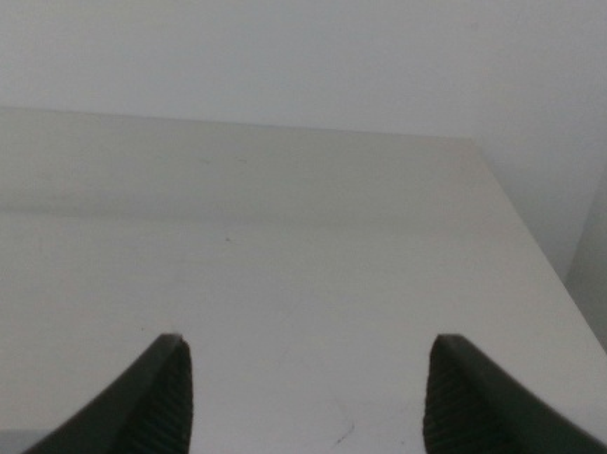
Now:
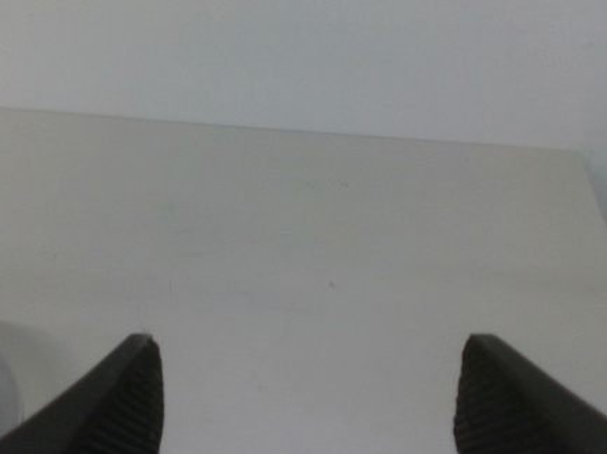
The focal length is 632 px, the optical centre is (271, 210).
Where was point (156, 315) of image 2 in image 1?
[20, 265]
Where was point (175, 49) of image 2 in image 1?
[60, 30]
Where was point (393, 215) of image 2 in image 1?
[288, 183]
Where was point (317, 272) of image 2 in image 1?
[207, 226]
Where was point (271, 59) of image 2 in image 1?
[161, 41]
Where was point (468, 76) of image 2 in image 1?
[357, 59]
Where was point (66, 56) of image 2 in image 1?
out of view
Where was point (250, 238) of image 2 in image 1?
[135, 201]
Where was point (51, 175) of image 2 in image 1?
out of view
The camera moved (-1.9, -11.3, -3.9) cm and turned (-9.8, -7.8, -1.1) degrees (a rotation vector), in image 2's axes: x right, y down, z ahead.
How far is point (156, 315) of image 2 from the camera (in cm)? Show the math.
Same point in image 1: (20, 265)
Lens distortion: small
With the camera's turn undone = (20, 265) rotated by (9.8, 7.8, 1.1) degrees = (115, 153)
Disparity in y = 153 - 315 = -162 px
Pixels from centre = 153 - 210 = -57 px
Depth = (focal length × move down - pixels from centre × move ahead) / disparity = (632 × (-11.3) - (-57) × (-3.9)) / (-162) = (-7141.6 - 222.3) / (-162) = -7363.9 / (-162) = 45.5 cm
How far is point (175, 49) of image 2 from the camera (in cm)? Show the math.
Same point in image 1: (60, 30)
Lens distortion: small
With the camera's turn undone = (60, 30) rotated by (9.8, 7.8, 1.1) degrees = (146, -89)
Disparity in y = -89 - 49 = -138 px
Pixels from centre = -89 - 210 = -299 px
Depth = (focal length × move down - pixels from centre × move ahead) / disparity = (632 × (-11.3) - (-299) × (-3.9)) / (-138) = (-7141.6 - 1166.1) / (-138) = -8307.7 / (-138) = 60.2 cm
